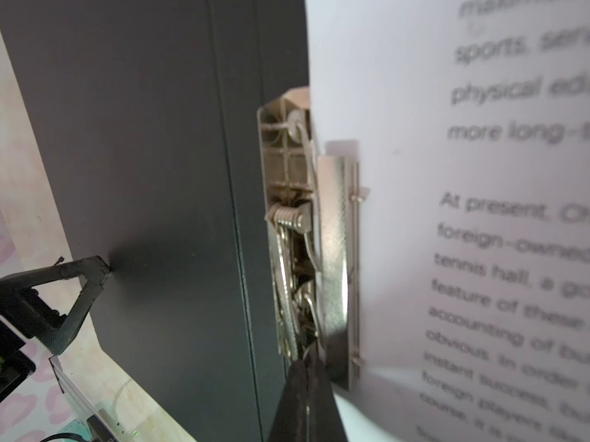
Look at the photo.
Which is farther away in this picture, the spot at (195, 391) or the spot at (296, 45)?
A. the spot at (296, 45) B. the spot at (195, 391)
B

Depth to the metal clip at (300, 227), please.
A. 107 millimeters B. 152 millimeters C. 75 millimeters
C

The spot at (223, 303) and the spot at (382, 425): which is further from the camera?
A. the spot at (382, 425) B. the spot at (223, 303)
B

Estimate how far from the lens the spot at (133, 95) is.
A. 198 millimeters B. 113 millimeters C. 349 millimeters D. 614 millimeters
B

Can you tell how far the spot at (93, 167) is from the camera?
A. 97 millimeters B. 158 millimeters C. 60 millimeters
B

